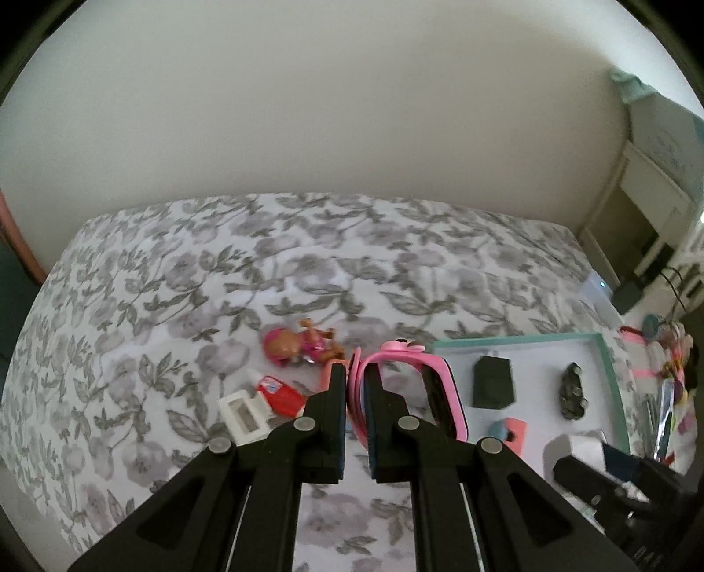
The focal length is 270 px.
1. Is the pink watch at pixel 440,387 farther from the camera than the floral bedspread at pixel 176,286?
Nope.
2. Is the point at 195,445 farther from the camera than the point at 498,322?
Nope.
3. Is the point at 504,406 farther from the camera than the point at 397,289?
Nope.
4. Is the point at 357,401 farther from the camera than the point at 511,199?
Nope.
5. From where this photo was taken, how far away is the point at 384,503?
Approximately 19.9 centimeters.
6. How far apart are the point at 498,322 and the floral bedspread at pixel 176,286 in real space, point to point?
Approximately 44.9 centimeters.
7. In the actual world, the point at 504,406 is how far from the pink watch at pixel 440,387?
Approximately 18.7 centimeters.
